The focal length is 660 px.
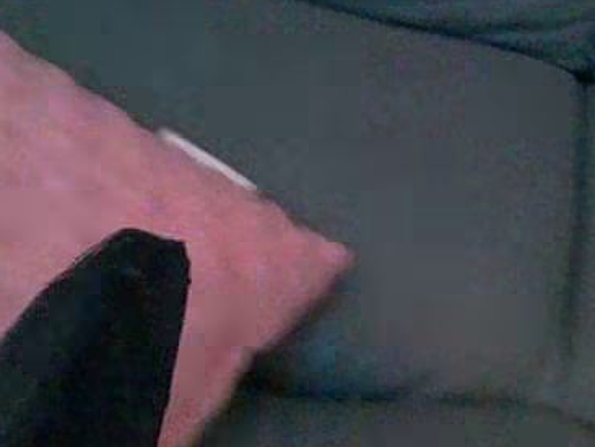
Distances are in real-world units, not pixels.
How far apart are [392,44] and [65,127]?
22.3 cm

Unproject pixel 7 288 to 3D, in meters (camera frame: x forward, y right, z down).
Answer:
(0.203, -0.086, 0.019)

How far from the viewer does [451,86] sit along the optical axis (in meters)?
0.390

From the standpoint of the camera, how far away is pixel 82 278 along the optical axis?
7.9 cm

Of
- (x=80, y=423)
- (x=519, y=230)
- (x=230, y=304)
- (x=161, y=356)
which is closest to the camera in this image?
(x=80, y=423)

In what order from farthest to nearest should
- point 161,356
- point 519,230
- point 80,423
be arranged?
point 519,230 > point 161,356 > point 80,423

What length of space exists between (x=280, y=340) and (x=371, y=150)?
0.400 ft

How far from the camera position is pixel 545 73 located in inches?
16.56

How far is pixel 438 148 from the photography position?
1.161 ft

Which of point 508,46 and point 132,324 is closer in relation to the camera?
point 132,324

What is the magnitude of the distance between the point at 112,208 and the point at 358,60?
20.7cm

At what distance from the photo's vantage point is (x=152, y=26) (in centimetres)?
39.9

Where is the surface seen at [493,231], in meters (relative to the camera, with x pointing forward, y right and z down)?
(0.321, 0.099, 0.004)

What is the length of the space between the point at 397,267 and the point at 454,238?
0.116 feet

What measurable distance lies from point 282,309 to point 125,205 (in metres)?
0.070

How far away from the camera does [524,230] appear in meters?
0.327

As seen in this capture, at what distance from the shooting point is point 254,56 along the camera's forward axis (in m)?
0.388

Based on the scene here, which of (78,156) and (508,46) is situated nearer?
(78,156)

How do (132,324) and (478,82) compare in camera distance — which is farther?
(478,82)

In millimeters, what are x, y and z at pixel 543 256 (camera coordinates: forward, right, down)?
(318, 124, 16)

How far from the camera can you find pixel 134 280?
0.268 ft

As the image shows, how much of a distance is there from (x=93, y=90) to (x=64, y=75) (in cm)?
5.9

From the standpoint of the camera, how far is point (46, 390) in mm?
63
